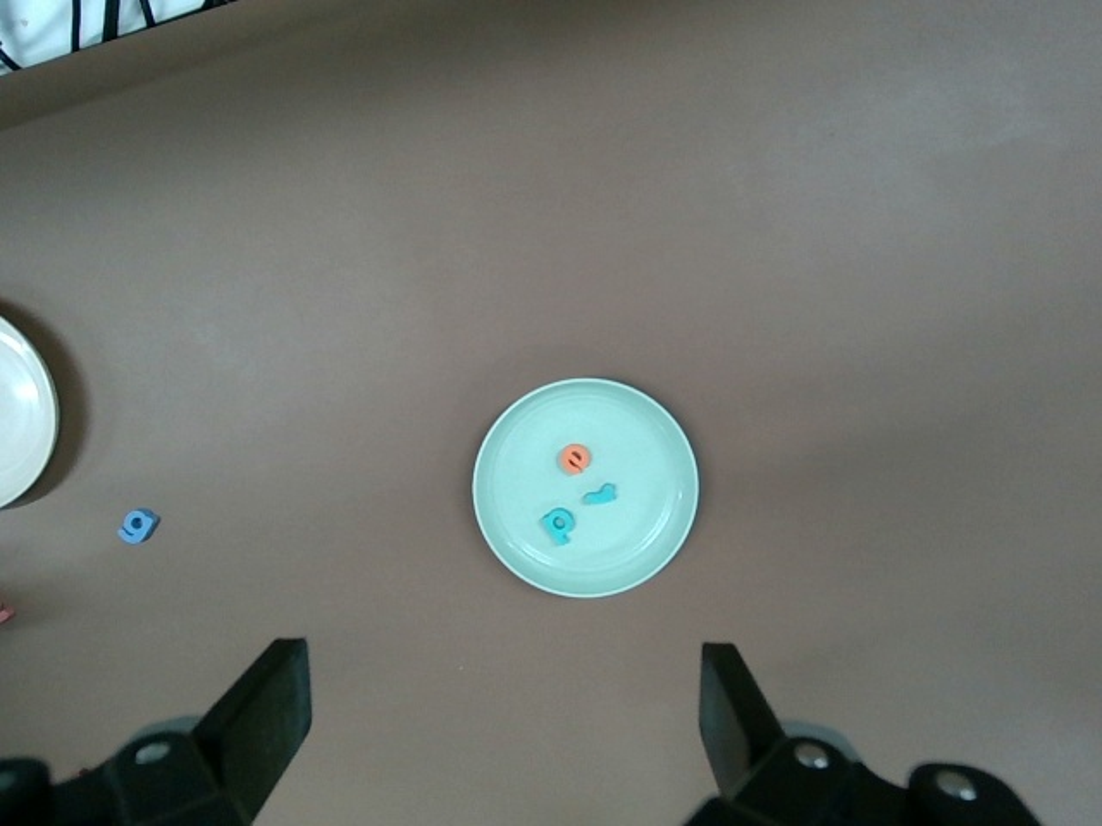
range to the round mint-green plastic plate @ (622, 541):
613 millimetres
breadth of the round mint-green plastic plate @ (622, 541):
198 millimetres
